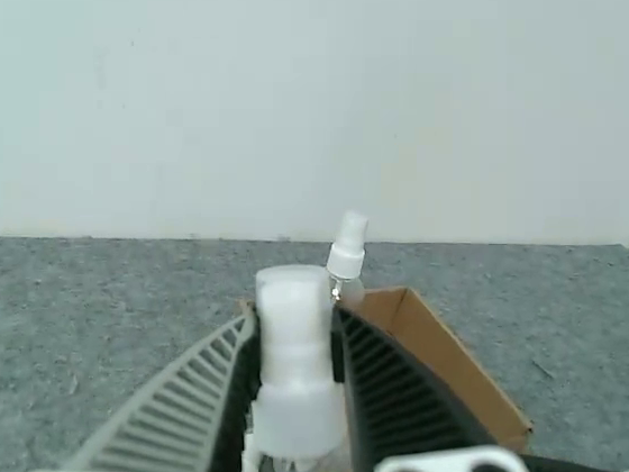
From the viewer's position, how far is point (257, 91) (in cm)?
57.1

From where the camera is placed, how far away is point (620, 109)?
687mm

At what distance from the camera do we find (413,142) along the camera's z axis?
653 millimetres

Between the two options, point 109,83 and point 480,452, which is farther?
point 109,83

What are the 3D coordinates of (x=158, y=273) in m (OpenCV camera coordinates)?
(-0.176, 0.043, 0.577)

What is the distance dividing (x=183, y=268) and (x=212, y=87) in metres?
0.206

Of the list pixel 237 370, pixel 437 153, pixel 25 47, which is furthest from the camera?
pixel 437 153

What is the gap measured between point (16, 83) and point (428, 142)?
46.6cm

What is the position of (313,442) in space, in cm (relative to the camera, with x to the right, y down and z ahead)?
(0.0, 5.4, 13.2)

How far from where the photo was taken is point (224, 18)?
1.679 feet

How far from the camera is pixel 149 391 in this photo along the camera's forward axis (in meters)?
0.093

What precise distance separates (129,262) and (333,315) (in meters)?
0.501

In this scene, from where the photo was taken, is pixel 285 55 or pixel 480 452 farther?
pixel 285 55

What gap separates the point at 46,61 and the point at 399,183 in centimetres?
43.2

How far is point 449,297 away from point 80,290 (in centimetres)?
42.1

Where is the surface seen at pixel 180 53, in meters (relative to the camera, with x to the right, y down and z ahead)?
(-0.137, -0.187, 0.525)

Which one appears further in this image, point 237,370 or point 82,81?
point 82,81

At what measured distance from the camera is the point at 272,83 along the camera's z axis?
56.9cm

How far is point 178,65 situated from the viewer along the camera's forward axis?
20.98 inches

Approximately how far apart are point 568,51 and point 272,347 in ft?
2.079

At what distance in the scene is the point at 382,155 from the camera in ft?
2.159

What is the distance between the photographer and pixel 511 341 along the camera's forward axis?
576 mm

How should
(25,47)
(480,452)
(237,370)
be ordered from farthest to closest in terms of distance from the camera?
(25,47)
(237,370)
(480,452)
